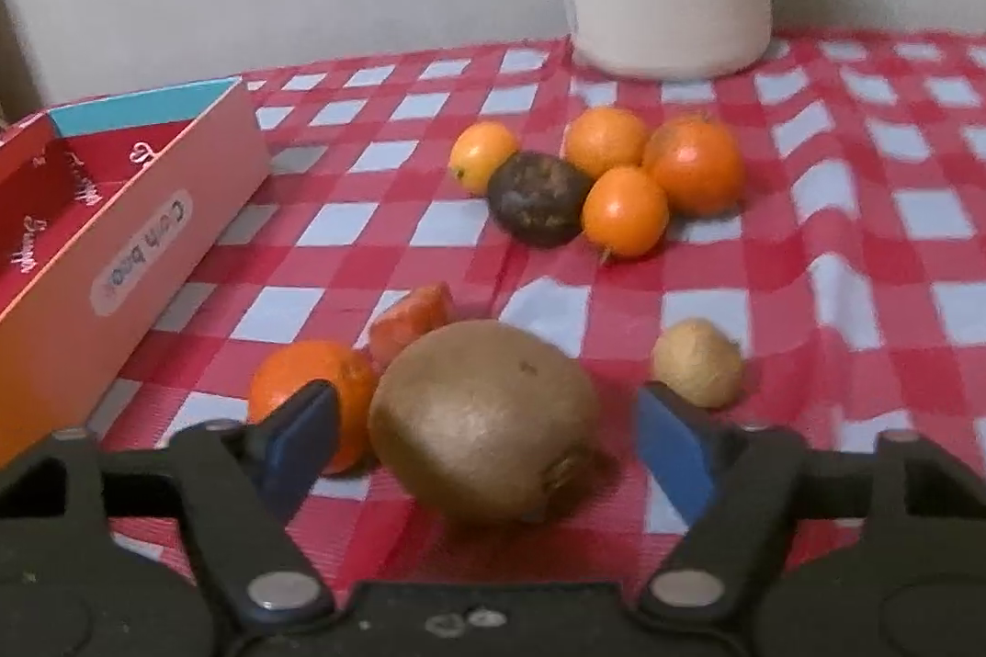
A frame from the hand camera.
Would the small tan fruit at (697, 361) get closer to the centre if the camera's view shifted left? No
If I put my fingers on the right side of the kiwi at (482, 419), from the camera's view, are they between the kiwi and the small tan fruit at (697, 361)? Yes
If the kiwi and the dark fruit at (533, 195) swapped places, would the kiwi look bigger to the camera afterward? No
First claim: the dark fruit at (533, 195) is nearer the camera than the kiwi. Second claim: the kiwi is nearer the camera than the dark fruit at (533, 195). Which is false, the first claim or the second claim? The first claim
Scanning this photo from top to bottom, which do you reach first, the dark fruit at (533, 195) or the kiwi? The dark fruit
